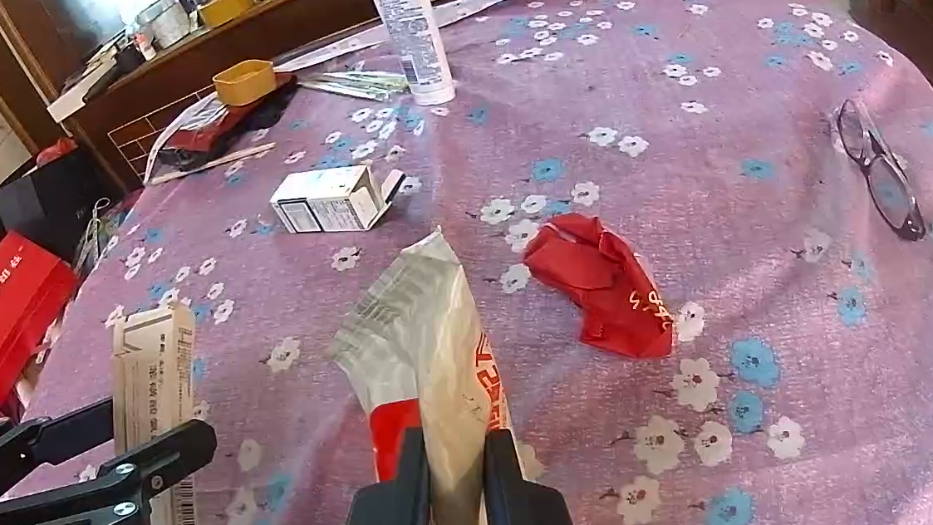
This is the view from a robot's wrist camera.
Q: please estimate depth for the smaller box near (336, 198)
Tell me briefly.
A: 346 millimetres or so.
Q: please estimate depth for the red bag near (17, 292)
Tell me briefly.
A: 802 millimetres or so.
Q: please estimate depth for the white box near (156, 341)
Tell me briefly.
A: 192 millimetres or so.
Q: check: width of the smaller box near (336, 198) < 100 millimetres? Answer yes or no.
A: yes
Q: Now find how far the smaller box near (336, 198) is from the red bag near (17, 292). Tell me briefly.
A: Around 962 millimetres, point to point.
